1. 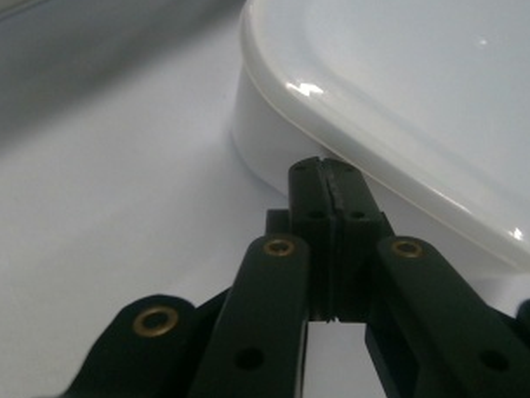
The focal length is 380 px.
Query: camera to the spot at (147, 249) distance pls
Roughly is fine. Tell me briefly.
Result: 0.14 m from the camera.
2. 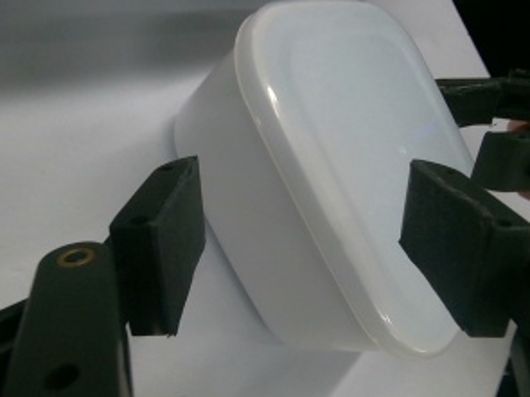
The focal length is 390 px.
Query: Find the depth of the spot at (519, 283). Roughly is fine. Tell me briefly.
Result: Around 0.07 m.
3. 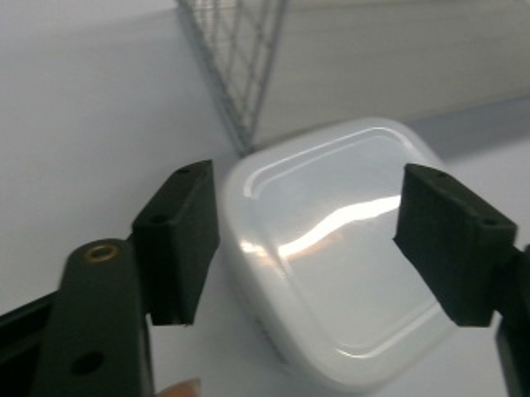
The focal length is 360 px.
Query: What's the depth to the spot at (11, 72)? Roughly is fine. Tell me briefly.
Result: The depth is 0.24 m.
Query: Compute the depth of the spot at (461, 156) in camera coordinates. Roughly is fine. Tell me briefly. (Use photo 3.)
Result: 0.29 m, roughly.
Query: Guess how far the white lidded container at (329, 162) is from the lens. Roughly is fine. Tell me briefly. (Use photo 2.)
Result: 0.11 m or so.
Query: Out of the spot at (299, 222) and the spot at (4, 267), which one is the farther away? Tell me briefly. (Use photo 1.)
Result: The spot at (4, 267) is further.
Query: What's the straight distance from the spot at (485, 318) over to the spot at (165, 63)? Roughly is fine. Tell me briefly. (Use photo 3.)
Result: I get 0.26 m.
